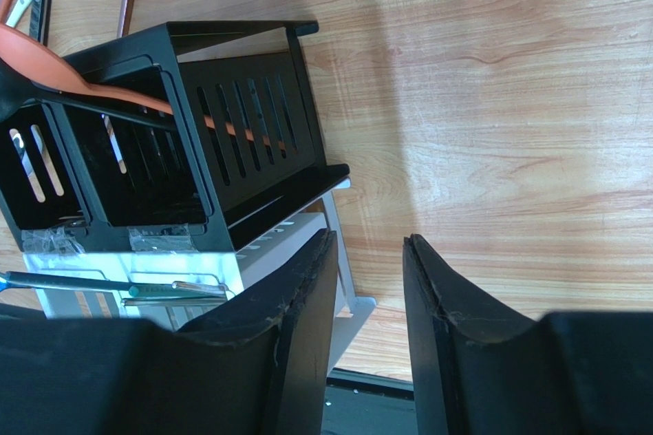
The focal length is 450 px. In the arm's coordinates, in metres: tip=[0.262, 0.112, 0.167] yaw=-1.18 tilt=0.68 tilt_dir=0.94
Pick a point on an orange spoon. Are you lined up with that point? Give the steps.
Orange spoon: at (24, 54)
Where the gripper would land, going straight down: (464, 141)
Error right in the image ≈ -0.156 m
Error up in the image ≈ 0.060 m
Image right, in the arm's axes = (cos(yaw), sin(yaw)) = (cos(-1.18), sin(-1.18)) = (0.381, -0.925)
Image up, in the arm's axes = (-sin(yaw), cos(yaw)) = (0.925, 0.381)
Move = error right × image right + error up × image up = -0.156 × (0.381, -0.925) + 0.060 × (0.925, 0.381) = (-0.004, 0.167) m
Goal = tip + move = (0.262, 0.112) + (-0.004, 0.167) = (0.258, 0.279) m
Distance to move = √((-0.004)² + 0.167²) = 0.167 m
Lined up (within 0.02 m)? 0.167 ≥ 0.02, so no
